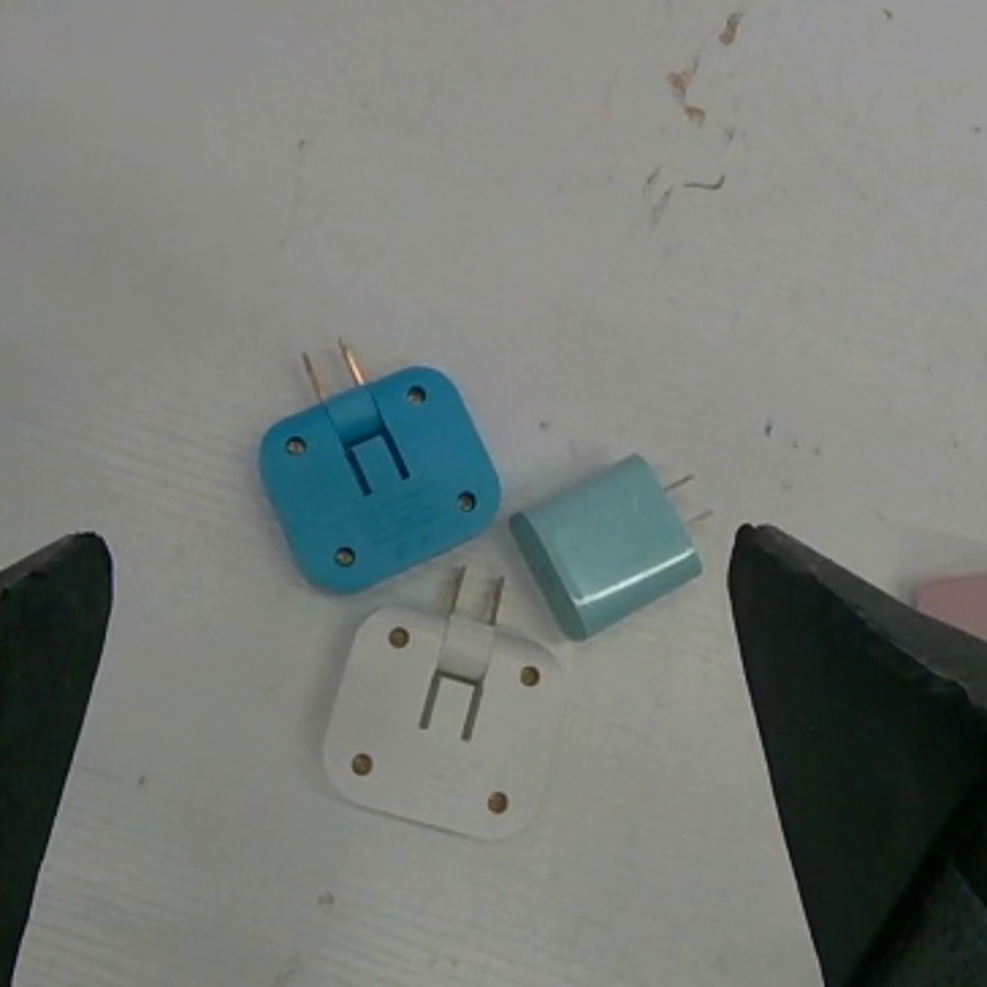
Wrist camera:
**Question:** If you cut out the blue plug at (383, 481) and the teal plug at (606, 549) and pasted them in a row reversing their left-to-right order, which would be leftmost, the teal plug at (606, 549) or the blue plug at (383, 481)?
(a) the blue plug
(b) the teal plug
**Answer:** (b)

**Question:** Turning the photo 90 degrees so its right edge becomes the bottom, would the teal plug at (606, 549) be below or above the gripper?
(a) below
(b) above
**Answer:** (a)

